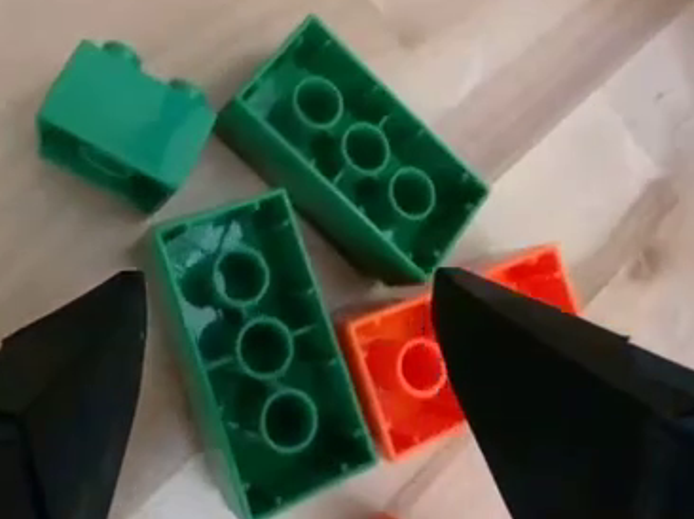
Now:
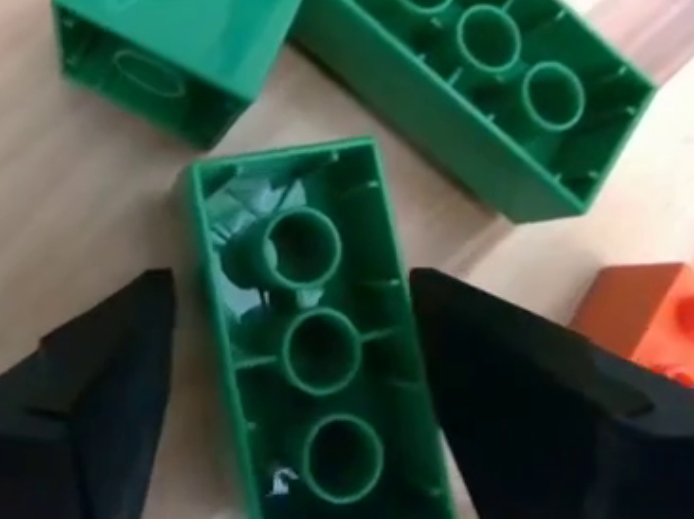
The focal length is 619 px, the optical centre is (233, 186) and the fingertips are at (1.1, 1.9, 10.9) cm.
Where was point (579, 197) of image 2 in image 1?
[424, 271]
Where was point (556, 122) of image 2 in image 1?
[413, 213]
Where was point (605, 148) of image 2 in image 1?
[448, 234]
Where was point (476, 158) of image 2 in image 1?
[353, 236]
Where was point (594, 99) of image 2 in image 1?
[443, 196]
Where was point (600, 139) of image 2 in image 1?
[446, 226]
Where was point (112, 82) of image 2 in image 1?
[78, 163]
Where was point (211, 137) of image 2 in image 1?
[151, 207]
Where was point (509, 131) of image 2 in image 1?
[376, 220]
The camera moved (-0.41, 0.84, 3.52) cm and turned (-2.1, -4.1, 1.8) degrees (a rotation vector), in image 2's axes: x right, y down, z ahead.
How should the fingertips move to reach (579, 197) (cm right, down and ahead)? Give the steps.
In image 1: (424, 271)
Lens distortion: small
Corrected for the turn = (424, 271) rotated by (2.1, 4.1, -1.8) degrees = (475, 243)
Disparity in x = 475 - 579 = -104 px
Pixels from centre = 475 - 233 = 242 px
Depth = (focal length × move right - pixels from centre × move ahead) / disparity = (619 × (-0.41) - 242 × 3.52) / (-104) = (-253.79 - 851.84) / (-104) = -1105.63 / (-104) = 10.6 cm
Right of the camera = (x - centre x) × depth / focal length = (579 - 233) × 10.6 / 619 = 5.9 cm
Down from the camera = (y - centre y) × depth / focal length = (197 - 186) × 10.6 / 619 = 0.2 cm
From the fingertips = (right, down, depth) - fingertips = (5.9, 0.2, 10.6) - (1.1, 1.9, 10.9) = (4.8, -1.7, -0.3) cm
Would closing now pinch that exact spot? maybe
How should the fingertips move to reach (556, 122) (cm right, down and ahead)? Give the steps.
In image 1: (413, 213)
Lens distortion: small
Corrected for the turn = (413, 213) rotated by (2.1, 4.1, -1.8) degrees = (462, 184)
Disparity in x = 462 - 556 = -94 px
Pixels from centre = 462 - 233 = 229 px
Depth = (focal length × move right - pixels from centre × move ahead) / disparity = (619 × (-0.41) - 229 × 3.52) / (-94) = (-253.79 - 806.08) / (-94) = -1059.87 / (-94) = 11.3 cm
Right of the camera = (x - centre x) × depth / focal length = (556 - 233) × 11.3 / 619 = 5.9 cm
Down from the camera = (y - centre y) × depth / focal length = (122 - 186) × 11.3 / 619 = -1.2 cm
From the fingertips = (right, down, depth) - fingertips = (5.9, -1.2, 11.3) - (1.1, 1.9, 10.9) = (4.8, -3.1, 0.4) cm
Would closing now pinch that exact spot? no
